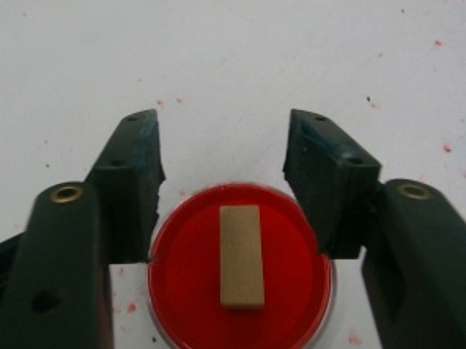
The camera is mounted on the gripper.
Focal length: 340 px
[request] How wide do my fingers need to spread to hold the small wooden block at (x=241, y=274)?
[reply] Close to 0.6 in.
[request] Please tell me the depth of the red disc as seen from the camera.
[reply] 5.3 in, roughly.
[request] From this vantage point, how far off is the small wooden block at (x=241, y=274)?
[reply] Around 5.0 in.
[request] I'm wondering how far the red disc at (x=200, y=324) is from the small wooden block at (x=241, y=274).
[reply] approx 1.1 in
